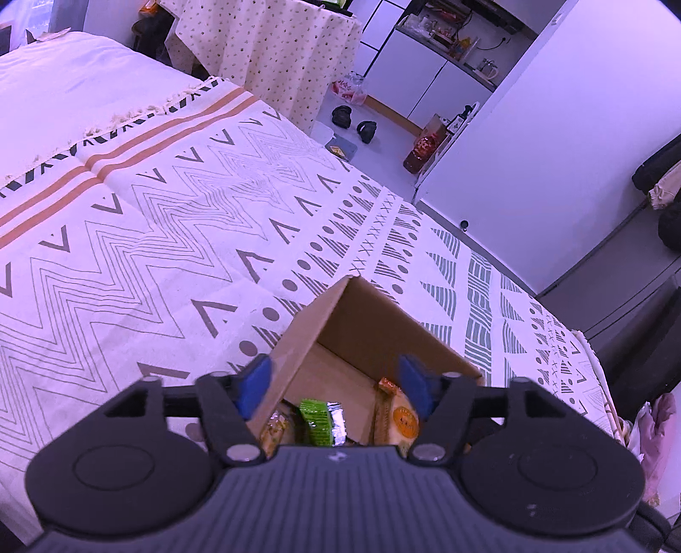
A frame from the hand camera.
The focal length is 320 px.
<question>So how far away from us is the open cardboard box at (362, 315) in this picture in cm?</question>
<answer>25.8 cm, roughly.</answer>
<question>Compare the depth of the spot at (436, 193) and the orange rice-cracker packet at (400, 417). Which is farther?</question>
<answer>The farther one is the spot at (436, 193).</answer>
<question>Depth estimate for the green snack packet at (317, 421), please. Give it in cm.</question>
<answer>Its depth is about 22.7 cm.</answer>
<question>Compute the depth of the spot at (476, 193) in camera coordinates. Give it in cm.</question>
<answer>That's 143.5 cm.</answer>
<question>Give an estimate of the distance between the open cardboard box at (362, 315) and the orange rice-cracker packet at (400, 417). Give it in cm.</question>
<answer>9.9 cm</answer>
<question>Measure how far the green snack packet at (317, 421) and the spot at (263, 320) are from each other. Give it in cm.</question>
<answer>It comes to 11.8 cm.</answer>
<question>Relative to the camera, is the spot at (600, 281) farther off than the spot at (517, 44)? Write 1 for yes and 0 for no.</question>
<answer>0</answer>
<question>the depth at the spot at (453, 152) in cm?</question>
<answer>The camera is 137.1 cm from the spot at (453, 152).</answer>
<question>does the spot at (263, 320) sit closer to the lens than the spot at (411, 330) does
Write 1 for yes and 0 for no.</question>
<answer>0</answer>
